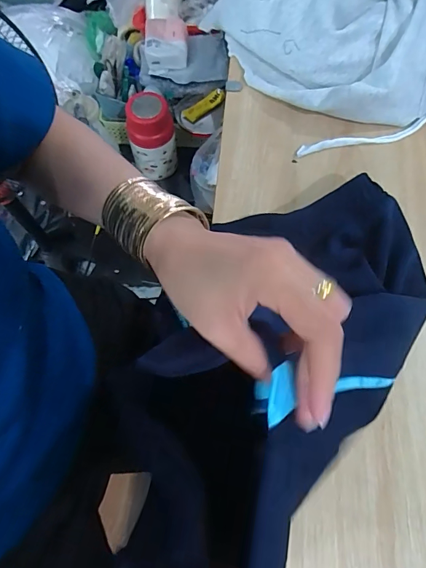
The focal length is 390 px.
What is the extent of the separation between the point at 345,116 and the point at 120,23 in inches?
29.16

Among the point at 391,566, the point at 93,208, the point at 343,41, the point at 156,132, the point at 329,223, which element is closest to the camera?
the point at 93,208

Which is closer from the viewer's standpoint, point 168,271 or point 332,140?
point 168,271

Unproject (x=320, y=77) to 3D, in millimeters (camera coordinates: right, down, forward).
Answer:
(151, -291, 508)

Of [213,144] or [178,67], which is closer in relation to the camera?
[213,144]

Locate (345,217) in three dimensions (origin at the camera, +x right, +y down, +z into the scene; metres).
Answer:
(0.147, -0.077, 0.420)

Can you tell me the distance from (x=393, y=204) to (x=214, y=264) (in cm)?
30.8

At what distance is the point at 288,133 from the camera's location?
51.0cm

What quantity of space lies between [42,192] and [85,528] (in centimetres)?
34.5

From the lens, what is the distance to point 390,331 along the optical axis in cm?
38.1

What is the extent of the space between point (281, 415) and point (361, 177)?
1.040 ft

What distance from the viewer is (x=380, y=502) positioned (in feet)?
1.197

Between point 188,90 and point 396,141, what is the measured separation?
21.54 inches

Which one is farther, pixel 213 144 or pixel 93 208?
pixel 213 144

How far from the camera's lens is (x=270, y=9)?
528mm

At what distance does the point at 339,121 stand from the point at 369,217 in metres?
0.188

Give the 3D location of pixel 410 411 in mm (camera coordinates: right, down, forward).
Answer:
(190, 117, 385)

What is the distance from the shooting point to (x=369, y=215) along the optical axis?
16.62 inches

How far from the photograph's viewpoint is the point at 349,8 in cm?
48.8

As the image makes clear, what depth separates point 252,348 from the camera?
212mm

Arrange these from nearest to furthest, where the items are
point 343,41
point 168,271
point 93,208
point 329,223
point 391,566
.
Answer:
point 168,271 < point 93,208 < point 391,566 < point 329,223 < point 343,41

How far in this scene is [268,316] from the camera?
0.230 metres

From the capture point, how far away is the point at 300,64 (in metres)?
0.515
